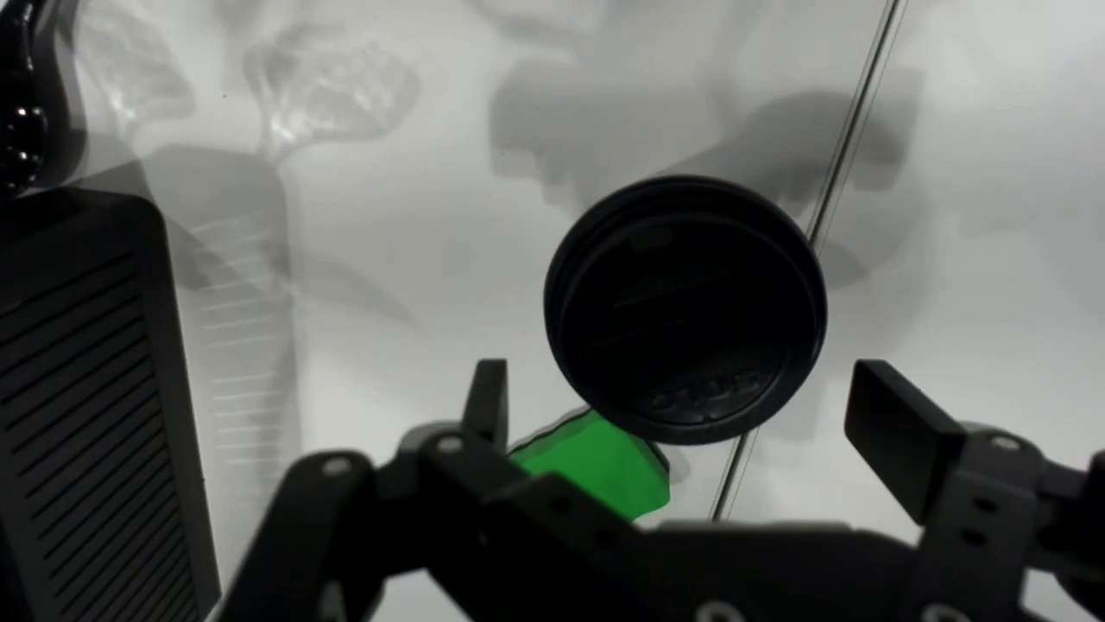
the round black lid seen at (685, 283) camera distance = 166 millimetres.
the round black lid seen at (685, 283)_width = 74 millimetres.
